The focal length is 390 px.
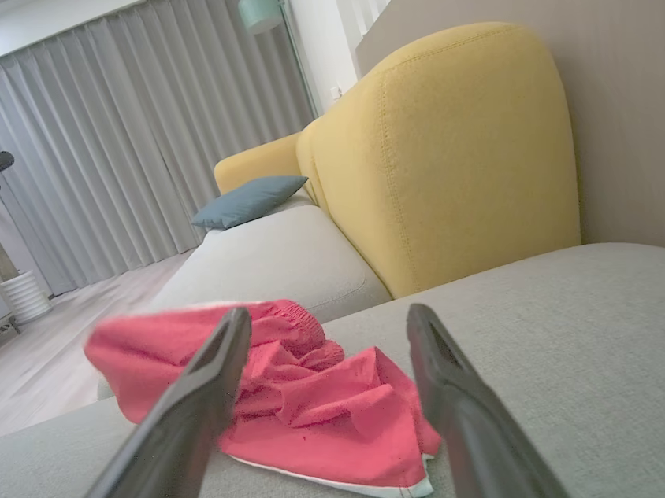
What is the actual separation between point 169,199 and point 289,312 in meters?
3.631

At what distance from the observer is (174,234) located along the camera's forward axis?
3695 millimetres

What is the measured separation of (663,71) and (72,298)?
3.895m

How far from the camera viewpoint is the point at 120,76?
3387 mm

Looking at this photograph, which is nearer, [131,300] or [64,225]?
[131,300]

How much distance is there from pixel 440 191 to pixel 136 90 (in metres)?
3.622

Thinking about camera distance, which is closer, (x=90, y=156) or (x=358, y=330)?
(x=358, y=330)

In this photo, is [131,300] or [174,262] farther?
[174,262]

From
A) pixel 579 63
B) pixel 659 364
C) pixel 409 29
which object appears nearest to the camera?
pixel 659 364

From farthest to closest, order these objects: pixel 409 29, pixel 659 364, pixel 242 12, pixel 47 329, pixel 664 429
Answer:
1. pixel 242 12
2. pixel 47 329
3. pixel 409 29
4. pixel 659 364
5. pixel 664 429

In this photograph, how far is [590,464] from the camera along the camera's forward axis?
208 mm

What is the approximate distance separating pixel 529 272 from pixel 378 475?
1.132 feet

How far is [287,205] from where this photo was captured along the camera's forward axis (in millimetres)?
1842

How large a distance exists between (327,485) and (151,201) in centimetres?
381.1

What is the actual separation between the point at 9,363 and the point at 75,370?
0.821 meters

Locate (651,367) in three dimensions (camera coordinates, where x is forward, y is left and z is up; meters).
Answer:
(0.262, -0.222, -0.082)

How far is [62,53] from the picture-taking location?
329.3 centimetres

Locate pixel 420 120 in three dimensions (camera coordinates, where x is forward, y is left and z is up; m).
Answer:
(0.557, -0.120, 0.175)

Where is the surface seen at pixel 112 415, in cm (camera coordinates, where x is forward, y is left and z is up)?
(42.6, 25.6, -19.3)

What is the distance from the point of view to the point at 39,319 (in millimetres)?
2888

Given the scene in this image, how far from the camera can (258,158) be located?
280.7cm

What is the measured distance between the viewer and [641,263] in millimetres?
417

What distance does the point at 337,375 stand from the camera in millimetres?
298
